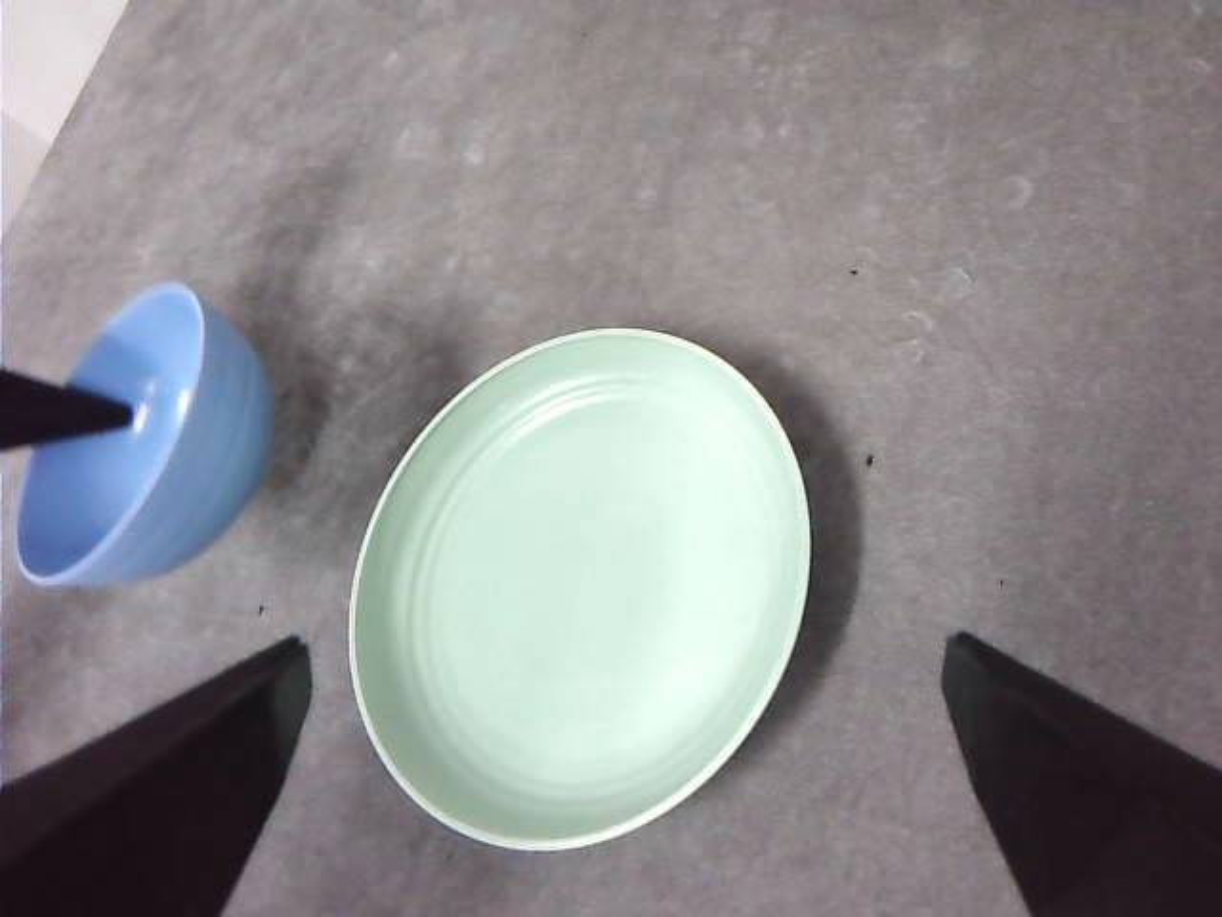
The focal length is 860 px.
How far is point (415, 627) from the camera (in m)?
0.360
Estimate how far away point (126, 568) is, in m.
0.340
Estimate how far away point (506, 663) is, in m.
0.347
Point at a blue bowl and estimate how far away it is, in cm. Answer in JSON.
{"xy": [121, 482], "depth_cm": 42.4}
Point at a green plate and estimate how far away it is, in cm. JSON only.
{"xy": [579, 587], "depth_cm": 34.7}
